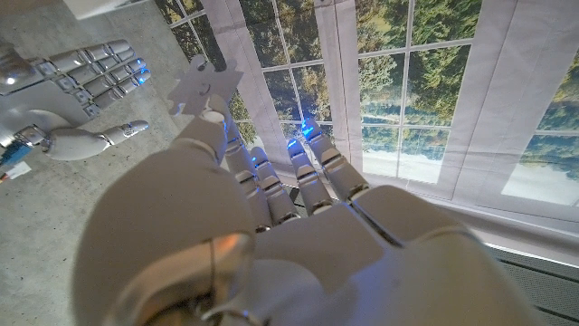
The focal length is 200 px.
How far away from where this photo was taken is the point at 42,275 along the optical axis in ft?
1.924

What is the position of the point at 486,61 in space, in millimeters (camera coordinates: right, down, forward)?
(425, -206, 428)

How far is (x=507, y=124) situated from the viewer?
477 millimetres

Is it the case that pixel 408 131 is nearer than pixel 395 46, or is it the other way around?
pixel 395 46

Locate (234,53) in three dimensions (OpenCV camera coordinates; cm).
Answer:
(-18.0, -37.5, 72.6)

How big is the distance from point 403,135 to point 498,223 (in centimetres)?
39.9

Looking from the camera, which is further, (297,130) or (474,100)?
(297,130)

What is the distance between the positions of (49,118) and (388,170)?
32.39 inches

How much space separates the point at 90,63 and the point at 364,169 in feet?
2.539

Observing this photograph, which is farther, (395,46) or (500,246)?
(500,246)

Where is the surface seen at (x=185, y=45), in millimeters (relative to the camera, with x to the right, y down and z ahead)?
(-406, -455, 823)

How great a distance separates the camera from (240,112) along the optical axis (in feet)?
3.022

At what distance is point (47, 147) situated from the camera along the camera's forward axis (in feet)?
0.888

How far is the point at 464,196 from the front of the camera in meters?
0.637

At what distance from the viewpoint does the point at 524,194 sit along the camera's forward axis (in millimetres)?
549

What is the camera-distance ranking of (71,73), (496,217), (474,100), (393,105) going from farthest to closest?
(496,217) > (393,105) > (474,100) > (71,73)

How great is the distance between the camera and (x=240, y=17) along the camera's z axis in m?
0.628

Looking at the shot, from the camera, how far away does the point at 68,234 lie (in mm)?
617

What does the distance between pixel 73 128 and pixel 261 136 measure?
0.697 m

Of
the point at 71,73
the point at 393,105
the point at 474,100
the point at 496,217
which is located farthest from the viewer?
the point at 496,217

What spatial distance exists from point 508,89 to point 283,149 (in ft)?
2.321

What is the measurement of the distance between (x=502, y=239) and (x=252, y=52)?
0.973 m

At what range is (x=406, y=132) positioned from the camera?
605 millimetres
